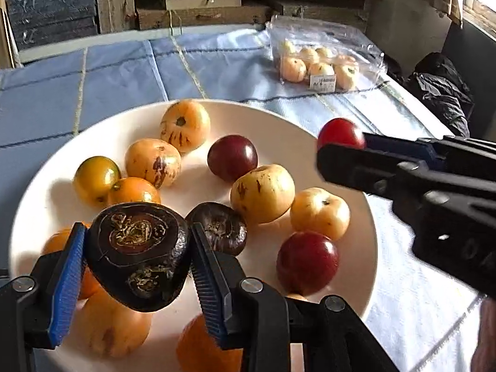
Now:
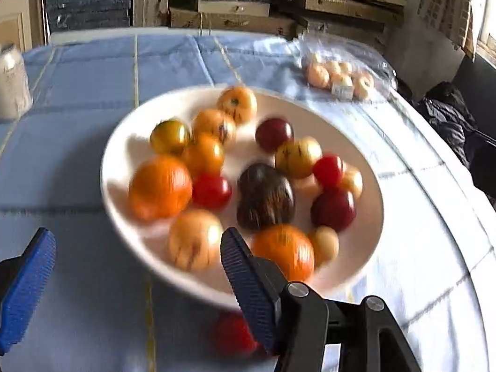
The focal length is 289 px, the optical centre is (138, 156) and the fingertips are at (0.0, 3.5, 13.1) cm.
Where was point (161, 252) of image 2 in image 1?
[77, 336]
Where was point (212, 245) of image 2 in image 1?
[130, 329]
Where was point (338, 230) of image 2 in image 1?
[315, 286]
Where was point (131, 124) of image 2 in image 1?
[58, 165]
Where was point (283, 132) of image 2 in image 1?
[242, 155]
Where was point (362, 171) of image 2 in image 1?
[348, 199]
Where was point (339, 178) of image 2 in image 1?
[315, 217]
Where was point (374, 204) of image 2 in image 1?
[365, 238]
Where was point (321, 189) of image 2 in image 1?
[289, 234]
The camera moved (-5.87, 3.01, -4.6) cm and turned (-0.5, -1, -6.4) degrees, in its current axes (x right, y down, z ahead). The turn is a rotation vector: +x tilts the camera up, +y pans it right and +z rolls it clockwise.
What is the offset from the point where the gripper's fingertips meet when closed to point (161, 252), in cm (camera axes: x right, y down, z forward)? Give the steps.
Match in image 1: (77, 336)
Lens distortion: too large to triangulate
Depth ≈ 18.6 cm
Right of the camera ≈ 1.6 cm
Down from the camera ≈ 6.4 cm
From the fingertips = (right, down, depth) - fingertips = (1.6, 6.4, 18.6) - (0.0, 3.5, 13.1) = (1.6, 2.9, 5.5) cm
If I closed now, would that point be between the fingertips? no
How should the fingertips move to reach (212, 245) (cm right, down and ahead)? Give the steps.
Match in image 1: (130, 329)
Lens distortion: too large to triangulate
Depth ≈ 17.4 cm
Right of the camera ≈ 4.7 cm
Down from the camera ≈ 5.7 cm
From the fingertips = (right, down, depth) - fingertips = (4.7, 5.7, 17.4) - (0.0, 3.5, 13.1) = (4.7, 2.2, 4.3) cm
If I closed now, would that point be between the fingertips? no
